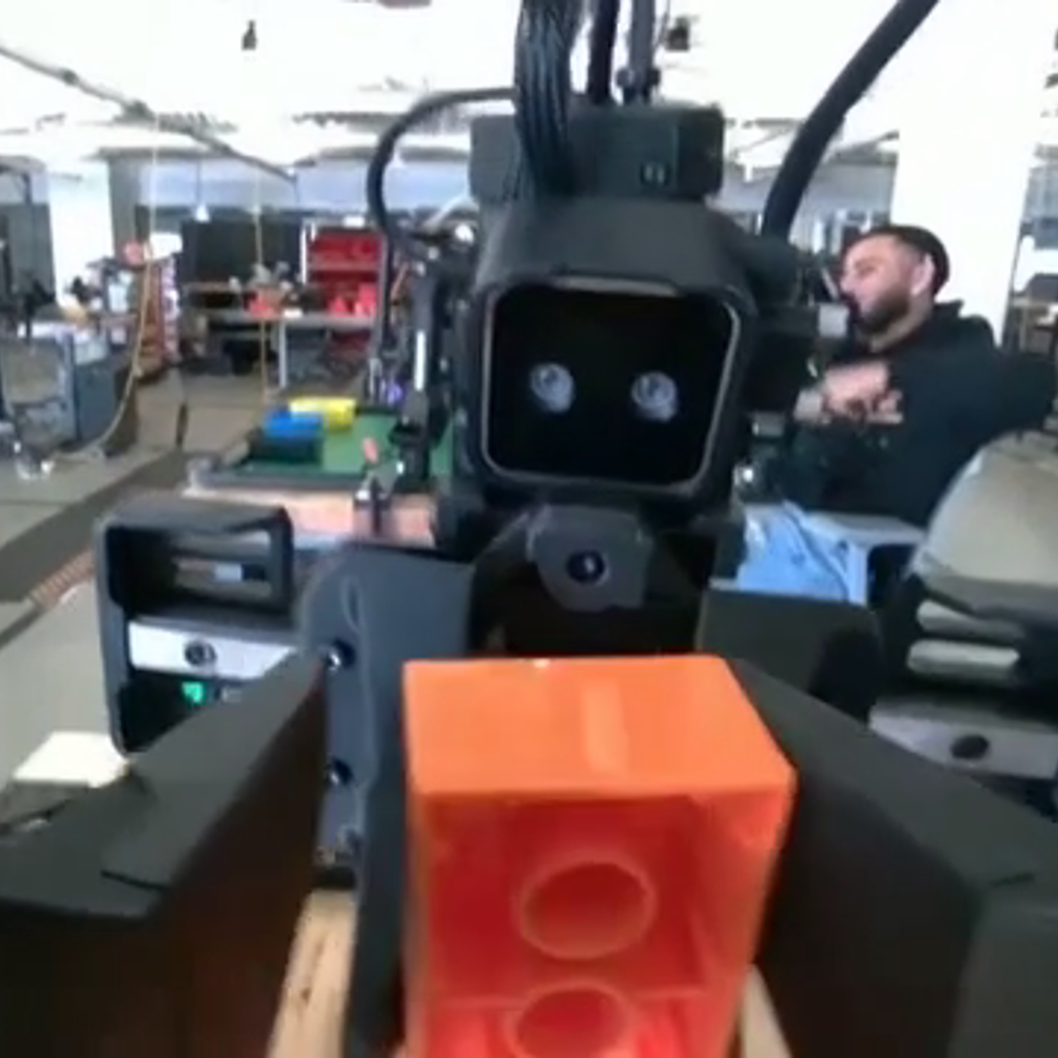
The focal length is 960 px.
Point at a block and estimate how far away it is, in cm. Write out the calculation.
Position in the image: (592, 853)
Endpoints: (409, 856), (777, 856)
Size in the image = 777 - 409 = 368 px
Real size ≈ 3.1 cm
Distance = focal length * real size / size in the image = 960 * 3.1 / 368 = 8.1 cm
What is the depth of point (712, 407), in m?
0.175
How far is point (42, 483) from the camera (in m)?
4.868
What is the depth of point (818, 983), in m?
0.080
